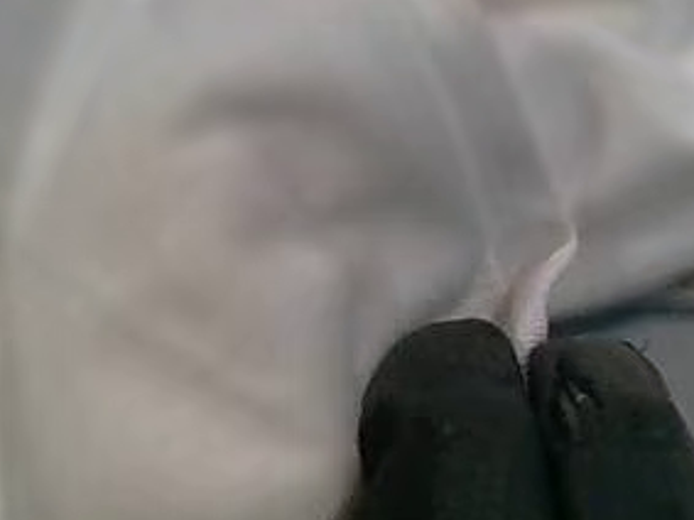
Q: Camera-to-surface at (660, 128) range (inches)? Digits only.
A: 4.2
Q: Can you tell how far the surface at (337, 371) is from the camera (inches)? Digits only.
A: 3.4
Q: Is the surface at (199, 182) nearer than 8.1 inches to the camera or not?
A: yep
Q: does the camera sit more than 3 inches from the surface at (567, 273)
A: yep
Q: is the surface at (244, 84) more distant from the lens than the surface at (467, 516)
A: yep
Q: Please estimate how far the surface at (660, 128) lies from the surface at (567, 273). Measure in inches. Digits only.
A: 0.8
